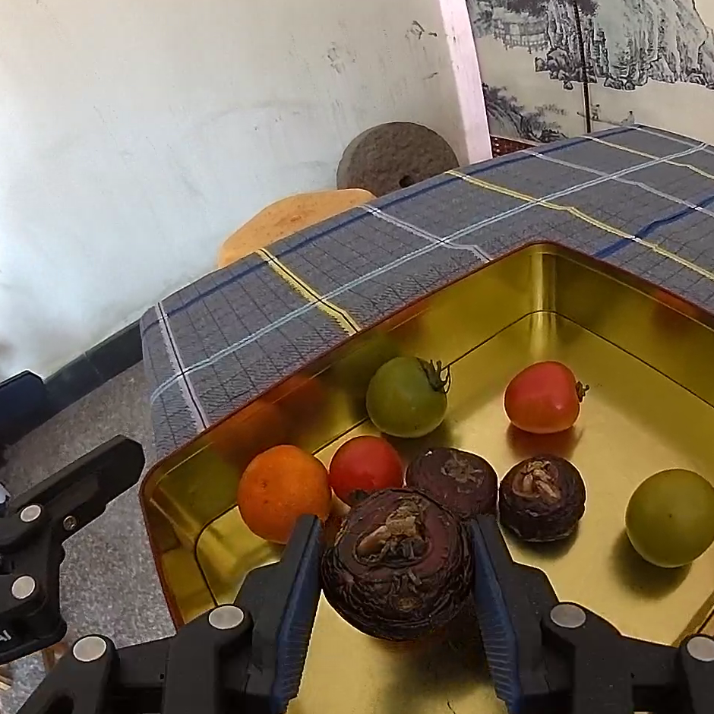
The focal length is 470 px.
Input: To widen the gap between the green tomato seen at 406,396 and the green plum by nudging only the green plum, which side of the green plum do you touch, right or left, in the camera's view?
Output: left
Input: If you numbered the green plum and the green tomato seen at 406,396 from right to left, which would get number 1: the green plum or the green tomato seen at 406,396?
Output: the green plum
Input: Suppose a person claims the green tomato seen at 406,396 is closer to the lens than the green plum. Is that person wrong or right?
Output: wrong
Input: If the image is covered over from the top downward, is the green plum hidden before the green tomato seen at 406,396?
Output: no
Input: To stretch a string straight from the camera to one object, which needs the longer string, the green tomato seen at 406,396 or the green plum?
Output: the green tomato
